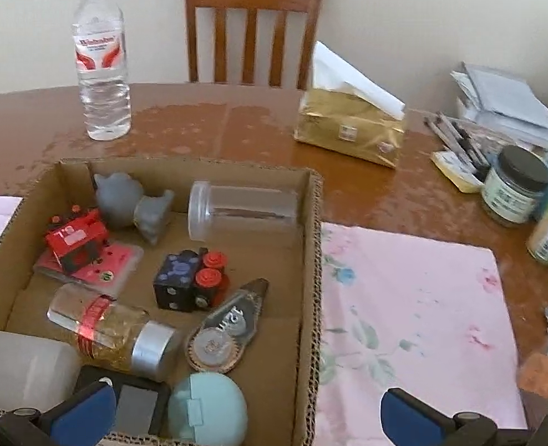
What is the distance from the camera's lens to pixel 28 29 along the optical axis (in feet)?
3.651

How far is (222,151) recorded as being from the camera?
1.631ft

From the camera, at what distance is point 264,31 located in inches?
44.32

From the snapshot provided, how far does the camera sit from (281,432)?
0.249 m

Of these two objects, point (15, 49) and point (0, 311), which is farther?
point (15, 49)

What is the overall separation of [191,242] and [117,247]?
0.221 feet

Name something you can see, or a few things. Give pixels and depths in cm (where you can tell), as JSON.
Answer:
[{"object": "open cardboard box", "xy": [313, 300], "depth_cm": 25.6}, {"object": "glitter bottle", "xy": [113, 329], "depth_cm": 24.6}, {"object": "pink floral cloth", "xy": [419, 312], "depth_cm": 34.8}, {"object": "clear jar", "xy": [243, 208]}, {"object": "white box", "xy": [14, 369], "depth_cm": 21.9}, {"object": "teal round case", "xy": [207, 409], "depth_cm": 23.5}]

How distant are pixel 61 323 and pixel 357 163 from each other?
38.3 cm

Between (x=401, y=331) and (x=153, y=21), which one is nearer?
(x=401, y=331)

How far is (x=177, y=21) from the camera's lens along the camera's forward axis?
3.759 feet

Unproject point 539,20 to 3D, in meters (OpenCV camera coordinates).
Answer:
(0.857, -0.699, 1.022)

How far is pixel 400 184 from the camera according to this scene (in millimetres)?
485

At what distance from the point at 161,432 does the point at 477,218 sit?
41.3 centimetres

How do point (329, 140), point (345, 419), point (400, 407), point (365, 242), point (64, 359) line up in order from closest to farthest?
point (400, 407) < point (64, 359) < point (345, 419) < point (365, 242) < point (329, 140)

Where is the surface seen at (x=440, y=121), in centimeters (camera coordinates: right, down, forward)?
(25.9, -16.6, 60.1)

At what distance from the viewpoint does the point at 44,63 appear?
1209 millimetres

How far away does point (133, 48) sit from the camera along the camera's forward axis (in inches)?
47.22

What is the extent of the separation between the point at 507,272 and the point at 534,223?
4.86 inches
